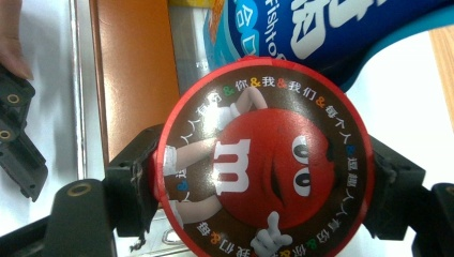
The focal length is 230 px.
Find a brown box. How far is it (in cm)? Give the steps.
Pixel: (134, 58)
Edges: (98, 81), (176, 74)
Size in the image = √((176 - 98)² + (81 - 74)²) = 78 px
Real size ≈ 4.6 cm
Depth = focal length × real size / size in the image = 230 × 4.6 / 78 = 13.6 cm
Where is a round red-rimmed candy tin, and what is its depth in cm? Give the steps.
Pixel: (263, 163)
Edges: (156, 156), (372, 156)
Size in the image = 372 - 156 = 216 px
Real size ≈ 6.7 cm
Depth = focal length × real size / size in the image = 230 × 6.7 / 216 = 7.1 cm
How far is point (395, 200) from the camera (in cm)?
6.8
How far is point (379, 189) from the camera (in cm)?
7.0
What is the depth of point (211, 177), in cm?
7.4
